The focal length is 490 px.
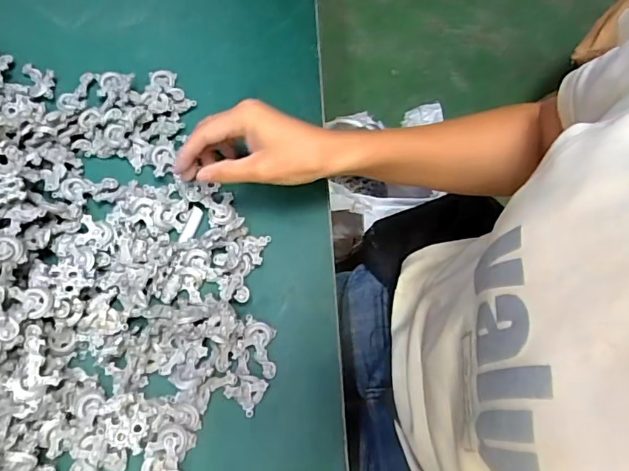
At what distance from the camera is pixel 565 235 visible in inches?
9.57

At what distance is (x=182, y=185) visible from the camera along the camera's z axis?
42.1cm

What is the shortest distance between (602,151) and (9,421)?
1.369 ft

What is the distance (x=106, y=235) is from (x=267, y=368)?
176 millimetres

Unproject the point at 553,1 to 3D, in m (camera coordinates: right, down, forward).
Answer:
(0.722, -0.706, 1.481)

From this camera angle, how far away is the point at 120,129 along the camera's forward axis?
17.30 inches

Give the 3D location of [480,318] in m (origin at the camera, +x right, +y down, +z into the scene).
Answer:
(0.093, 0.047, 0.276)

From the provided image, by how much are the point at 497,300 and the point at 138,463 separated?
0.961ft

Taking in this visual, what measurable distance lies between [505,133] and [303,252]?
196 mm

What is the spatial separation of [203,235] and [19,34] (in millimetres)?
290

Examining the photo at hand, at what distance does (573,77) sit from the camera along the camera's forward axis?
0.344 metres

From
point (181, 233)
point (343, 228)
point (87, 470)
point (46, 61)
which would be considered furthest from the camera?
point (343, 228)

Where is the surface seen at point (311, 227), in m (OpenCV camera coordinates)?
(-0.003, -0.008, 0.438)

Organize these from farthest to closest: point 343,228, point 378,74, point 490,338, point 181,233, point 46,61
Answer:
point 378,74 > point 343,228 > point 46,61 > point 181,233 > point 490,338

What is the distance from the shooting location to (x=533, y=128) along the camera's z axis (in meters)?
0.404

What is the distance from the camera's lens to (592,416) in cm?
21.0

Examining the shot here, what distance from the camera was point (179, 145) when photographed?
1.453 ft

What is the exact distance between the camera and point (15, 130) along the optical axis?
0.435 m

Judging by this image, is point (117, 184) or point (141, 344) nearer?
point (141, 344)

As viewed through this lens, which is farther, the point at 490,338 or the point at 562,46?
the point at 562,46

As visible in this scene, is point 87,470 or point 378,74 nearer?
point 87,470

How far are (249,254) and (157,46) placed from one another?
248 millimetres

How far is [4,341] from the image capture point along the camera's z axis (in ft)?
1.113
